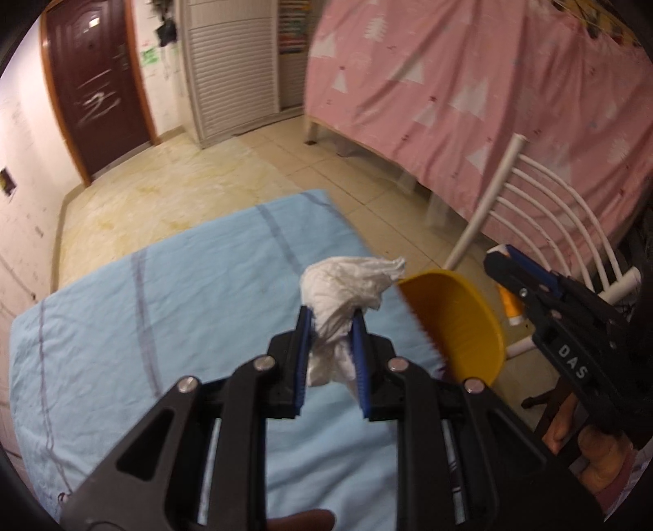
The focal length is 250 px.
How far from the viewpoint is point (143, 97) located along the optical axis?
55.49 inches

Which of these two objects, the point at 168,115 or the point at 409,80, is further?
the point at 168,115

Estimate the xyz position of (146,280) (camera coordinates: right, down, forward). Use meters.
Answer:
(-0.196, 0.023, 0.215)

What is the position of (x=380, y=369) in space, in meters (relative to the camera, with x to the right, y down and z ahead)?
(0.017, 0.038, 0.079)

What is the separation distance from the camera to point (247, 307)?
0.21 metres

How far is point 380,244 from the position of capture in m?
1.26

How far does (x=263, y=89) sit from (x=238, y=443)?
2.29 m

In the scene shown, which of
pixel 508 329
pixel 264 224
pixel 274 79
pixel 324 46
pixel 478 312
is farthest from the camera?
pixel 274 79

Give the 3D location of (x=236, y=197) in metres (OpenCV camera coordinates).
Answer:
(-0.564, -0.366, 1.406)

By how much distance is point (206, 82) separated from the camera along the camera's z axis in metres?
1.35

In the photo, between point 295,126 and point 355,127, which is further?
point 295,126

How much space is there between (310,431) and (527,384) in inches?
47.85

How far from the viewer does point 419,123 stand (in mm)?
1091

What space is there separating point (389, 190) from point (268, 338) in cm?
147.2

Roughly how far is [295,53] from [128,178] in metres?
1.78

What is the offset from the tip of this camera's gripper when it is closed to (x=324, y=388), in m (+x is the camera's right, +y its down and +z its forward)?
(-0.004, 0.065, 0.045)

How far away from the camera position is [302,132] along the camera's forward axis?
1.92 m

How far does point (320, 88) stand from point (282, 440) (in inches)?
68.88

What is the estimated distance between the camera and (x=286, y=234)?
26.2 cm

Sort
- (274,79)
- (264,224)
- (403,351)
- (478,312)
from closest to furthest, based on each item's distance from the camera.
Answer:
1. (403,351)
2. (264,224)
3. (478,312)
4. (274,79)

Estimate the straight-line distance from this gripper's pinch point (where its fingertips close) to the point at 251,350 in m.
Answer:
0.10

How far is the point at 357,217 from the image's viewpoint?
53.38 inches

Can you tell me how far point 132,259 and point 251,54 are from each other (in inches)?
79.04

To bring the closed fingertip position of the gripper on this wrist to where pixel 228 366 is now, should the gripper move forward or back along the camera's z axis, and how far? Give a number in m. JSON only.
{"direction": "forward", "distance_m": 0.048}

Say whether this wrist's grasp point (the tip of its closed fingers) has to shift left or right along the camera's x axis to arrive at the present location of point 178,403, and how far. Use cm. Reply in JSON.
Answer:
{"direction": "left", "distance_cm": 4.5}

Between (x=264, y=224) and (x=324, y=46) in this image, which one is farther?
(x=324, y=46)

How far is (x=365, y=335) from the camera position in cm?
9.7
